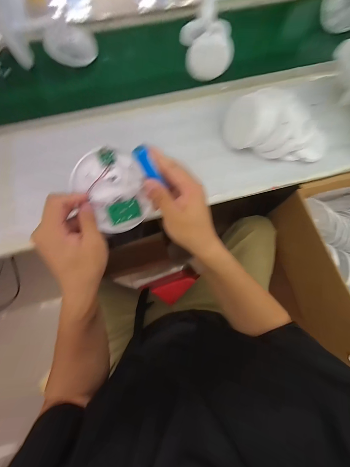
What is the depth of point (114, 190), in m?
0.257
